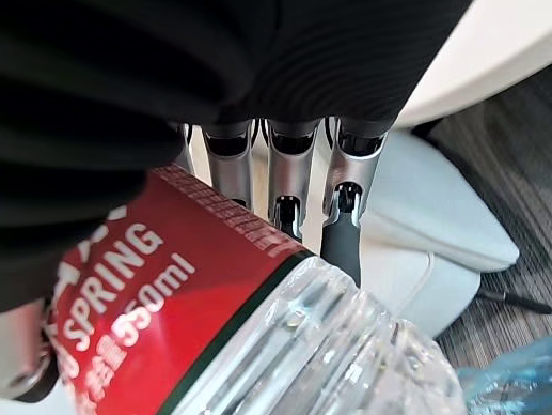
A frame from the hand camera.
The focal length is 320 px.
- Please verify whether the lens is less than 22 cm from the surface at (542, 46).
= Yes.
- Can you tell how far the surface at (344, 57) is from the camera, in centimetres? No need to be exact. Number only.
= 7
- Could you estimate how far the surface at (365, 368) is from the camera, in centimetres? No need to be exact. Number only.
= 6
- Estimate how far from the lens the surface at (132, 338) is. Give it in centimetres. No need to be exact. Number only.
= 6
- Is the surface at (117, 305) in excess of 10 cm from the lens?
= No.
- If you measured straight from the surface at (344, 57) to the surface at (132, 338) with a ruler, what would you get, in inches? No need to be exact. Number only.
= 3
